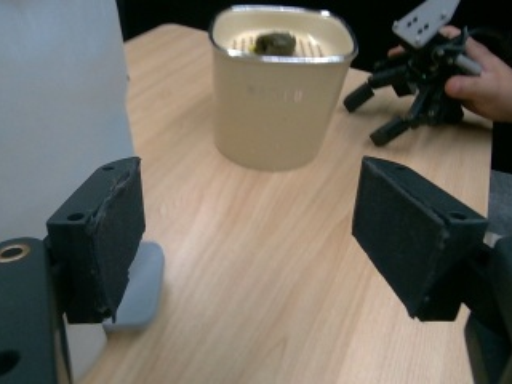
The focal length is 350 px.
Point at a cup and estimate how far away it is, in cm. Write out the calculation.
Location: (276, 92)
Opposite edges: (213, 88), (341, 88)
Size in pixels = 341 − 213 = 128 px
Actual size ≈ 12.5 cm
Distance from the camera = focal length × actual size ÷ size in pixels = 350 × 12.5 ÷ 128 = 34.2 cm
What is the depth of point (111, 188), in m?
0.088
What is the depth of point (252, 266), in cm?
30.0
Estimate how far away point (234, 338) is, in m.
0.254
